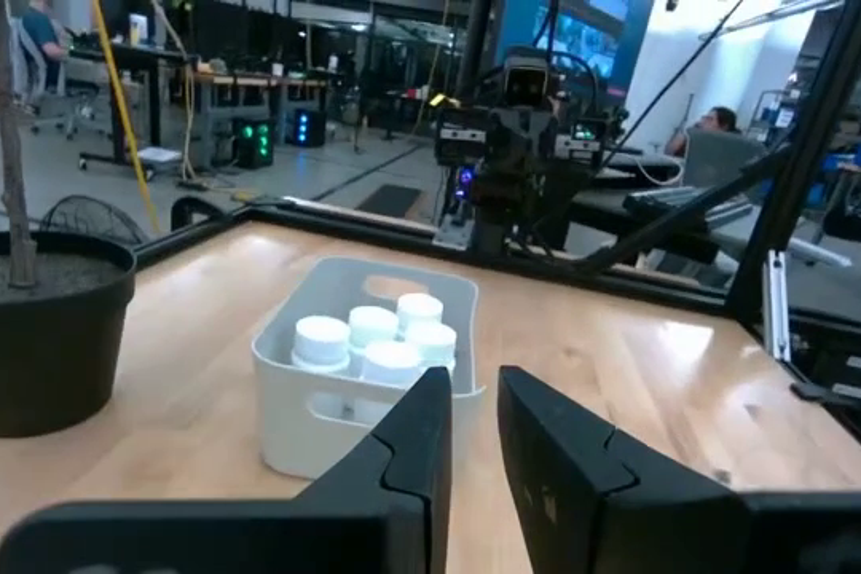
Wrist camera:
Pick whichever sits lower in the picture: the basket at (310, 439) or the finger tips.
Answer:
the basket at (310, 439)
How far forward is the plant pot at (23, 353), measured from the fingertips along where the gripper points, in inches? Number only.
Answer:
6.2
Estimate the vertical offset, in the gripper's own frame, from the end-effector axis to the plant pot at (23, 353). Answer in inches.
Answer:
2.9 down
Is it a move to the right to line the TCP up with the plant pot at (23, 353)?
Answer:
no
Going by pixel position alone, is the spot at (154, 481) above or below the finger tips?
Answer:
below
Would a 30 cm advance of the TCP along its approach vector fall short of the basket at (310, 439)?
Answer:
no
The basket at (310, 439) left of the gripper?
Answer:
yes
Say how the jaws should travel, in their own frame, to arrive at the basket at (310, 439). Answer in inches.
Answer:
3.0 left / 5.1 down / 6.3 forward
